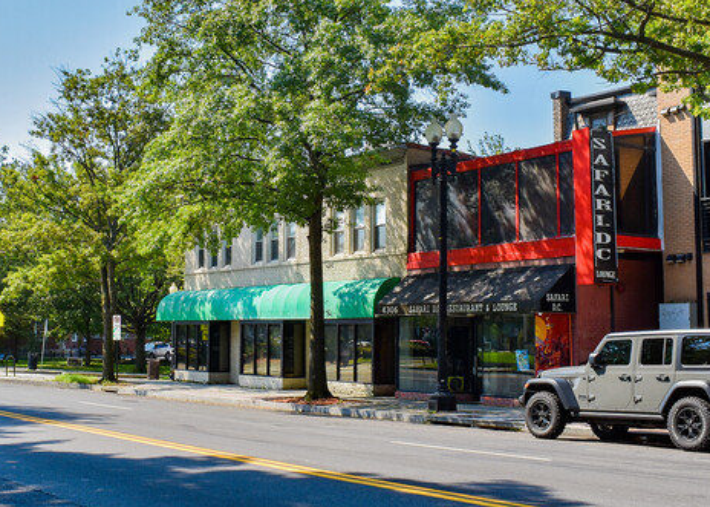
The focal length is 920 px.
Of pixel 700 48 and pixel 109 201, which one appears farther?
pixel 109 201

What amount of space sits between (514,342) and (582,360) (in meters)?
2.36

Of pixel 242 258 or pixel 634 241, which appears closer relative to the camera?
pixel 634 241

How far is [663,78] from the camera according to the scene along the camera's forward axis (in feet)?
54.1

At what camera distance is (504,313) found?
25255mm

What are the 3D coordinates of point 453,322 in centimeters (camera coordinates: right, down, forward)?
(278, 195, 2671)

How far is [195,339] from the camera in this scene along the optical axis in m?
38.3

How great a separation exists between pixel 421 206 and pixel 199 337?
13608mm

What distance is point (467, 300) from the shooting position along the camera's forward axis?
24852 mm

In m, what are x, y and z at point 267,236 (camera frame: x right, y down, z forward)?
(-3.39, -0.65, 35.10)

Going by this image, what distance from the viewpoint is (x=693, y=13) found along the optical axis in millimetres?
14991

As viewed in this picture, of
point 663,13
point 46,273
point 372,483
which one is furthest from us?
point 46,273

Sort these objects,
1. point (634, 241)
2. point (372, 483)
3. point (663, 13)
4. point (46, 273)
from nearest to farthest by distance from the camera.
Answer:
point (372, 483) < point (663, 13) < point (634, 241) < point (46, 273)

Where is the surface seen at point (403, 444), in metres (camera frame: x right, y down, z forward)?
(0.76, 3.10, 15.23)

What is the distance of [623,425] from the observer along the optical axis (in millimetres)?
16461

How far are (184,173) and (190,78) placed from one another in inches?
126

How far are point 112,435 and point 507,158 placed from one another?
14.8 metres

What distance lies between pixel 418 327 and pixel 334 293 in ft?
11.1

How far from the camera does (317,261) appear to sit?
1057 inches

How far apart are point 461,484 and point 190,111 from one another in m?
17.0

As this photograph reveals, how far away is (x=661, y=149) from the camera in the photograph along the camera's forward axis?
24.2 meters

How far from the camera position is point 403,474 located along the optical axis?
37.5 ft

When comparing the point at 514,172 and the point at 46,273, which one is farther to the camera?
the point at 46,273
